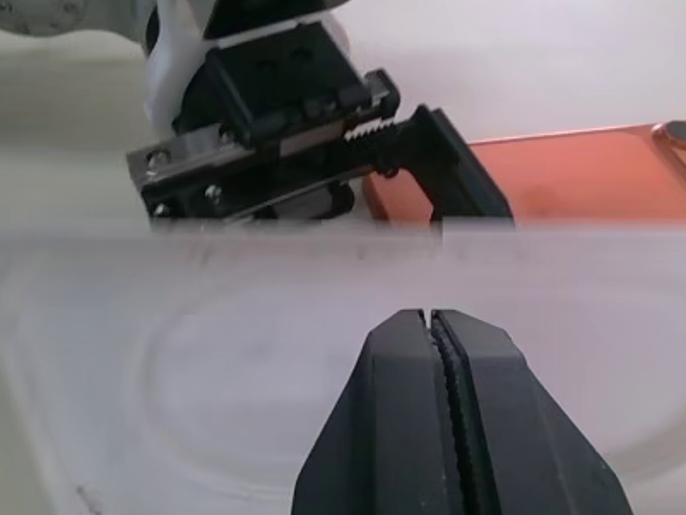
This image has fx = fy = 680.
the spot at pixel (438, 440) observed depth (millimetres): 65
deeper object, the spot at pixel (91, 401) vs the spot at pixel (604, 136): spot at pixel (604, 136)
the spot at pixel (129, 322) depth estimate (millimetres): 124
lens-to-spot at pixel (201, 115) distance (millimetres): 184
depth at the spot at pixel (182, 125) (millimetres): 194
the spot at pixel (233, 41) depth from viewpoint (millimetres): 174
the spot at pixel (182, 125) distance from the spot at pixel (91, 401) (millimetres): 89
